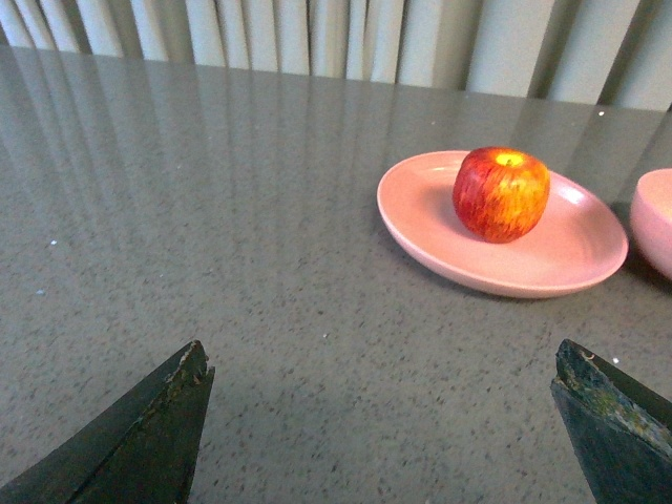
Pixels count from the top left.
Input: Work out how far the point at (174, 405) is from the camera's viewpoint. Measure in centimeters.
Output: ~8.2 cm
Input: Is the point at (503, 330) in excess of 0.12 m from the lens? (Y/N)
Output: Y
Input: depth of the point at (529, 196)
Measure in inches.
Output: ~11.8 in
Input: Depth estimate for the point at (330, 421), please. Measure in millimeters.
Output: ~216 mm
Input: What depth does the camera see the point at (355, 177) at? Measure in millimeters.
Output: ~420 mm
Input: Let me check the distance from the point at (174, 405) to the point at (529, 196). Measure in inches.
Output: ~11.3 in
